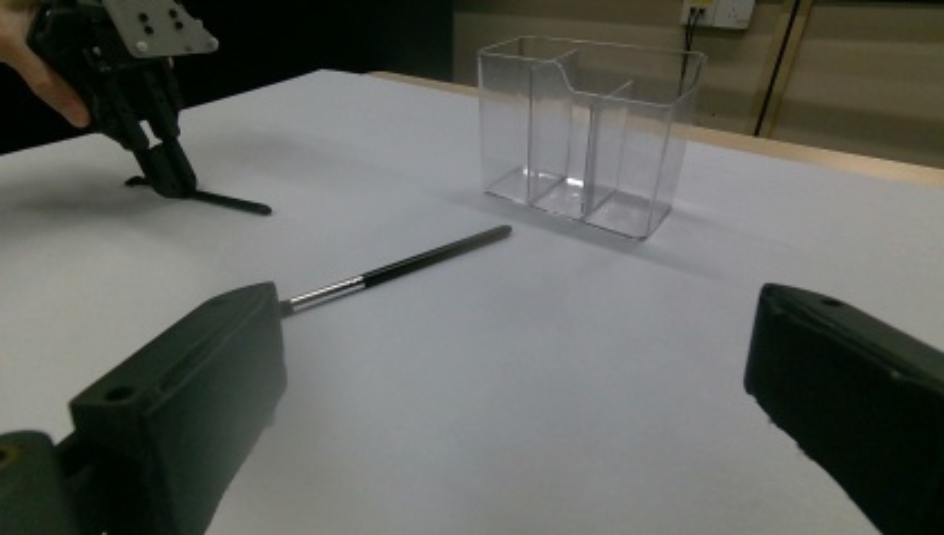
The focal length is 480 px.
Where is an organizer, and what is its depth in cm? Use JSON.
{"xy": [584, 103], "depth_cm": 27.9}
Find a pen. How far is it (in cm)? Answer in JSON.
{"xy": [401, 268], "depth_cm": 28.3}
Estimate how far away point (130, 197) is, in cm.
38.3
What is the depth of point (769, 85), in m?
1.292
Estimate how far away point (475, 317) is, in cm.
25.2
